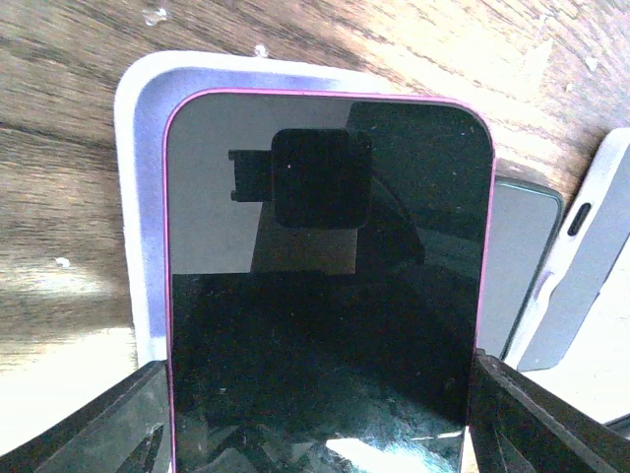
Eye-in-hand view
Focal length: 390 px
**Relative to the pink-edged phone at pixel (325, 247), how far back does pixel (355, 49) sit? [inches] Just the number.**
1.3

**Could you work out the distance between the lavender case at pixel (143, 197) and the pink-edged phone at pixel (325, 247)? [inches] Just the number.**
2.0

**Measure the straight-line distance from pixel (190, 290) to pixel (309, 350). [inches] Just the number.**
1.1

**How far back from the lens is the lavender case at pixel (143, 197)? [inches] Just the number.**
3.9

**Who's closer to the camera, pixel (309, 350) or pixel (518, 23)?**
pixel (309, 350)

